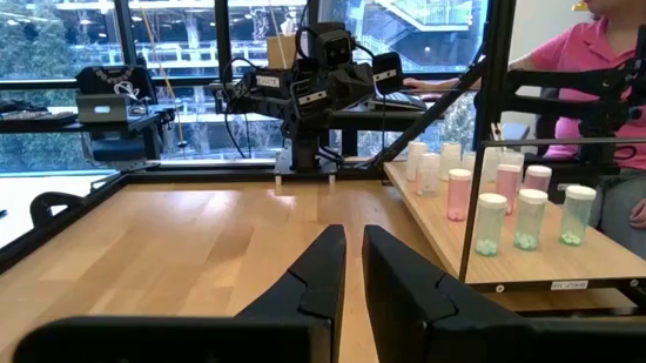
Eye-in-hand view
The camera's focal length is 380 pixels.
Prompt: Along the camera's viewing axis, how much farther is point <304, 208> than point <605, 279>? I need it in cm. Round it. Reply in plain English.
Response: That's about 29 centimeters.

Prompt: What distance separates point <604, 130> from the camera? I need it in cm. Round it. Reply in plain English.
Response: 75 centimeters.

Prompt: Not the pixel distance, the real one: how far is point <605, 279> from point <308, 195>? I need it in cm. Round it. Reply in plain English.
Response: Roughly 46 centimeters in a straight line.

Prompt: At what distance from the camera does point <308, 195> appear? I need it in cm. Round it. Reply in plain English.
Response: Maybe 70 centimeters.

